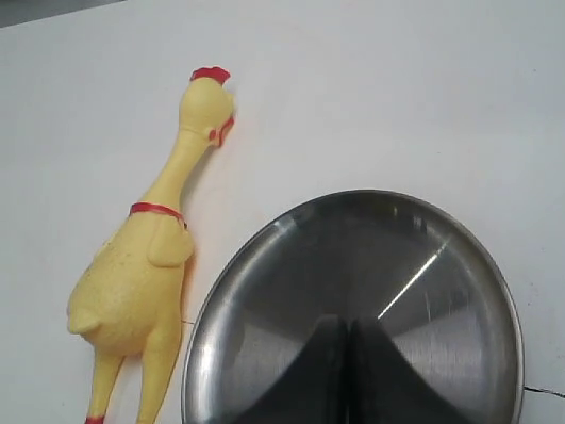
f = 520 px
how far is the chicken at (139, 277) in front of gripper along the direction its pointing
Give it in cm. Something like 29.8 centimetres.
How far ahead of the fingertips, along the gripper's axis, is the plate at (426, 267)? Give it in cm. I'd say 25.2 centimetres.
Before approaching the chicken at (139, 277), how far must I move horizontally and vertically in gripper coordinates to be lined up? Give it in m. It's 0.164 metres left and 0.112 metres down.
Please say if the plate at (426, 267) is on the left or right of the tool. For the plate at (426, 267), it's right.
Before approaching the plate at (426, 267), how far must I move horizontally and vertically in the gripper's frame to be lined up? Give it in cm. You'd move 6.5 centimetres right and 8.4 centimetres down.
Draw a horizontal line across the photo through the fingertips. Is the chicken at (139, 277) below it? No.
